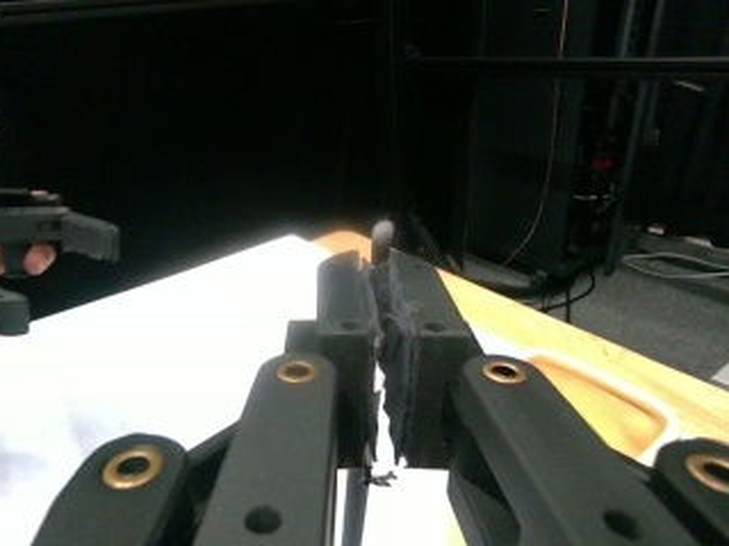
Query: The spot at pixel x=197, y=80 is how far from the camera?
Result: 110.6 centimetres
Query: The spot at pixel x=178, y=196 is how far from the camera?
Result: 115.8 centimetres
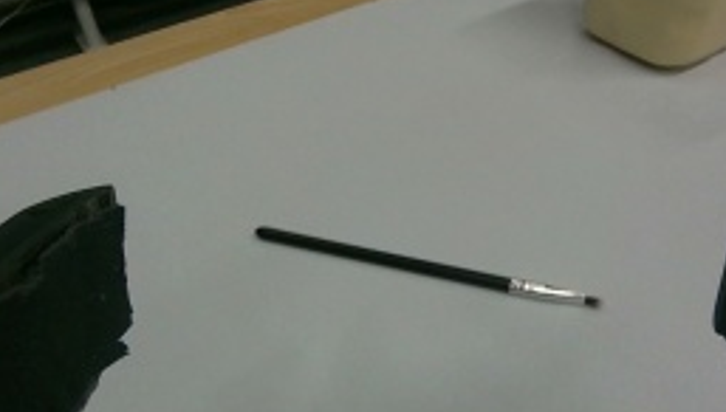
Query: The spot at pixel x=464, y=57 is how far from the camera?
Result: 39.3 centimetres
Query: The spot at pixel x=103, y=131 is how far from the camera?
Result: 34.6 centimetres
